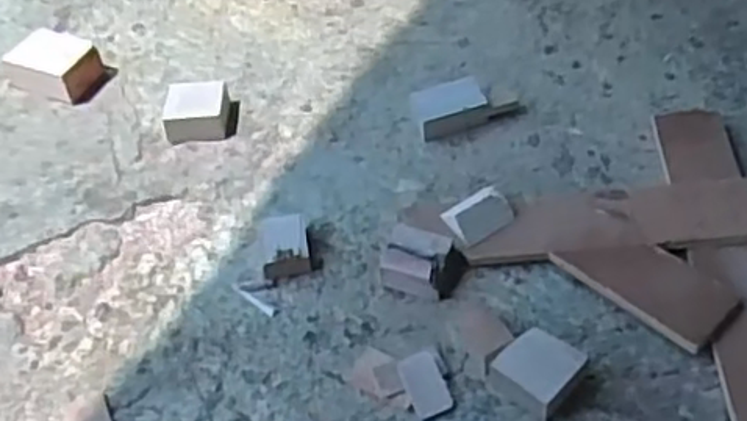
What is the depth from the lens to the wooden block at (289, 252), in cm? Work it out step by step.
Edges: (286, 214), (286, 278)
Real size parallel to the image plane ≈ 5.3 cm
Size in the image = 278 - 214 = 64 px
Focal length ≈ 920 px
Distance = focal length × real size / size in the image = 920 × 5.3 / 64 = 76.2 cm
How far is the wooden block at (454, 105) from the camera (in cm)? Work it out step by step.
Edges: (414, 119), (485, 95)
Real size parallel to the image plane ≈ 7.0 cm
Size in the image = √((485 - 414)² + (119 - 95)²) = 75 px
Distance = focal length × real size / size in the image = 920 × 7.0 / 75 = 85.9 cm
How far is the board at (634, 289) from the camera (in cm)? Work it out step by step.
Edges: (550, 252), (700, 350)
Real size parallel to the image plane ≈ 14.2 cm
Size in the image = √((700 - 550)² + (350 - 252)²) = 179 px
Distance = focal length × real size / size in the image = 920 × 14.2 / 179 = 73.0 cm
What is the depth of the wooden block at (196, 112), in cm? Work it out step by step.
Edges: (162, 112), (229, 111)
Real size parallel to the image plane ≈ 6.4 cm
Size in the image = √((229 - 162)² + (112 - 111)²) = 67 px
Distance = focal length × real size / size in the image = 920 × 6.4 / 67 = 87.9 cm
